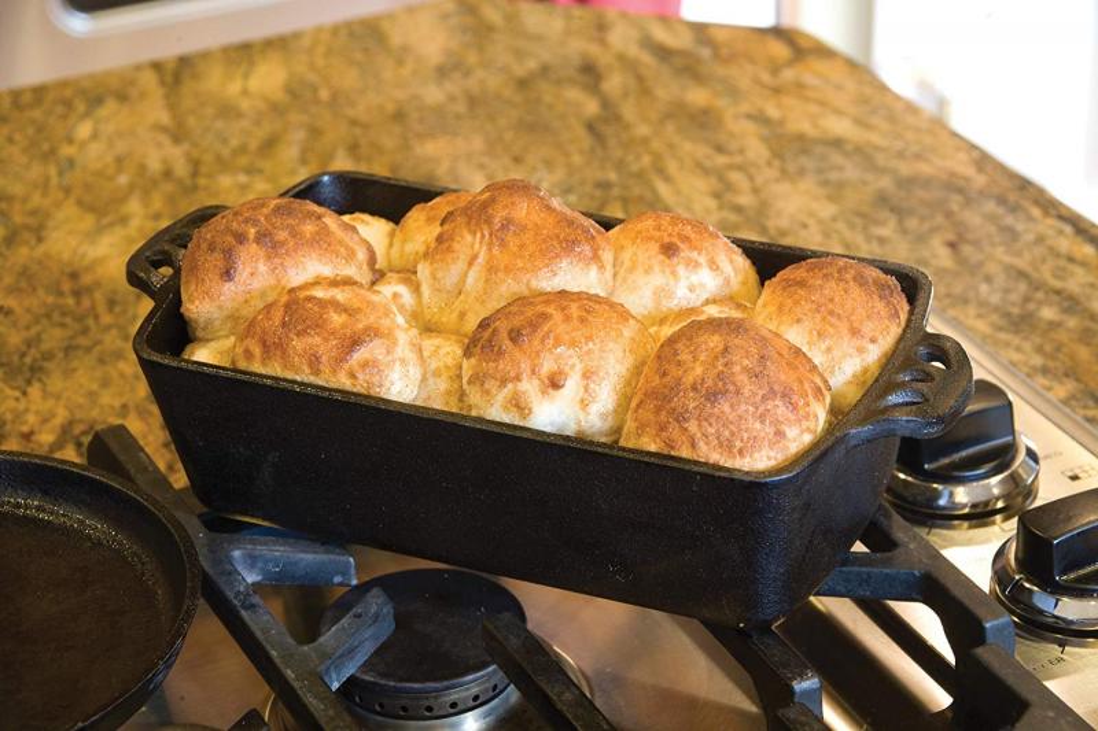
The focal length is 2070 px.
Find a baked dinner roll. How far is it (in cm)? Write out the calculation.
Location: (728, 397)
Edge pixels: (634, 397), (826, 397)
Size in the image = 826 - 634 = 192 px
True size ≈ 6.4 cm
Depth = focal length · true size / size in the image = 2070 · 6.4 / 192 = 69.0 cm
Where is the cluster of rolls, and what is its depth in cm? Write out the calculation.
Location: (544, 317)
Edge pixels: (181, 273), (884, 361)
Size in the image = √((884 - 181)² + (361 - 273)²) = 708 px
True size ≈ 25.4 cm
Depth = focal length · true size / size in the image = 2070 · 25.4 / 708 = 74.3 cm
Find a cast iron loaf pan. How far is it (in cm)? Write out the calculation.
Location: (531, 468)
Edge pixels: (161, 406), (874, 502)
Size in the image = √((874 - 161)² + (502 - 406)²) = 719 px
True size ≈ 24.7 cm
Depth = focal length · true size / size in the image = 2070 · 24.7 / 719 = 71.1 cm
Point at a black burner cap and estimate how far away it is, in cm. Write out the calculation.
Location: (428, 645)
Edge pixels: (360, 708), (497, 583)
Size in the image = √((497 - 360)² + (708 - 583)²) = 185 px
True size ≈ 6.7 cm
Depth = focal length · true size / size in the image = 2070 · 6.7 / 185 = 75.0 cm
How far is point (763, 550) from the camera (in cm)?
67.6
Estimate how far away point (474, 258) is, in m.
0.770
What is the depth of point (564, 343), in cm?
71.5
